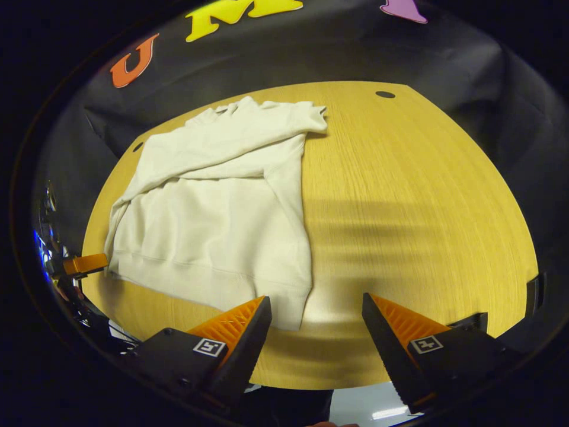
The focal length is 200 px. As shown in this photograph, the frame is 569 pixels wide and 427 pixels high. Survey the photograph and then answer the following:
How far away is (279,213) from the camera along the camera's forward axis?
0.218 metres

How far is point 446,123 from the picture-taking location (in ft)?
0.871

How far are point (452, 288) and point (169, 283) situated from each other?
1.112ft

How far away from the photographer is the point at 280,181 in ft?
0.784

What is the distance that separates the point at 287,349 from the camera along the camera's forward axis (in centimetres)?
14.1

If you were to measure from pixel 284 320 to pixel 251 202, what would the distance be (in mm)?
156

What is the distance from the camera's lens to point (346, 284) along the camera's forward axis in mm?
164

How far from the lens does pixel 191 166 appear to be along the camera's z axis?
0.962 feet

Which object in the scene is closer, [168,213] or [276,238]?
[276,238]

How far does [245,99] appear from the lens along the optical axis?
1.408ft

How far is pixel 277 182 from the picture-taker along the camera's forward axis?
0.238 meters

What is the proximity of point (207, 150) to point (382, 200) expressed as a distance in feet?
1.000

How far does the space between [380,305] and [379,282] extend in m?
0.054

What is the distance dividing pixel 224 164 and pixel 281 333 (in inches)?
10.60

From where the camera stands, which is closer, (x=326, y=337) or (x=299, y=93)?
(x=326, y=337)

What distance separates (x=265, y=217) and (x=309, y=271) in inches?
3.32

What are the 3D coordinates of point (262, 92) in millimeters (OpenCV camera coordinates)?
(-90, -440, 493)

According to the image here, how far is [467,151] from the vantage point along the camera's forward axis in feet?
0.701

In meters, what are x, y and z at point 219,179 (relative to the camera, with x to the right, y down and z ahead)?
(-0.098, -0.056, 0.268)

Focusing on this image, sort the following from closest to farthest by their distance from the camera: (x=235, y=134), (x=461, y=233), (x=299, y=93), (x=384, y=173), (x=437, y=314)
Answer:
(x=437, y=314), (x=461, y=233), (x=384, y=173), (x=235, y=134), (x=299, y=93)

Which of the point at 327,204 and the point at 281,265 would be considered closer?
the point at 281,265

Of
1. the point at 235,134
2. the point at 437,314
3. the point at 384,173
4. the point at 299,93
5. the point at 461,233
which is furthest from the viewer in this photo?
the point at 299,93

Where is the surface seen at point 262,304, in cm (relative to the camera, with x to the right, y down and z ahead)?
(-2.0, 8.0, 13.3)
